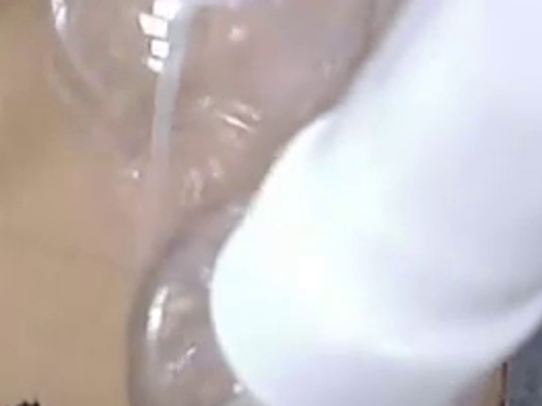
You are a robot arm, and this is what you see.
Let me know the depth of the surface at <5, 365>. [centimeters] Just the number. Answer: 19.4
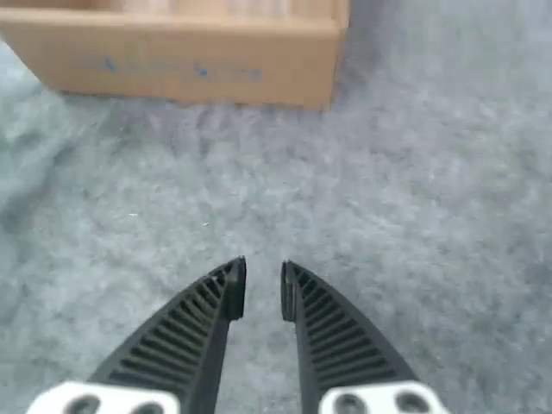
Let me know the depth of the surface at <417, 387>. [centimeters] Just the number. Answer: 7.6
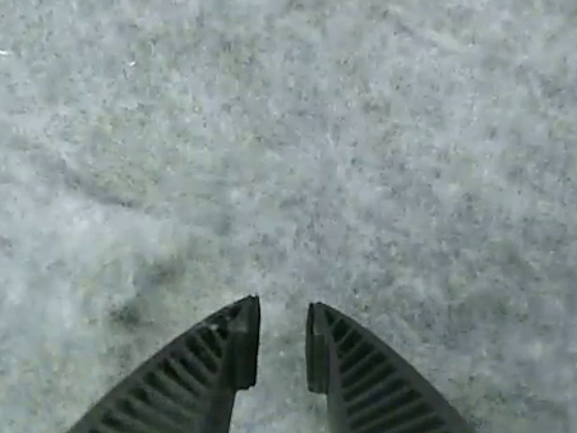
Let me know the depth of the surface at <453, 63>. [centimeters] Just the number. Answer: 15.0
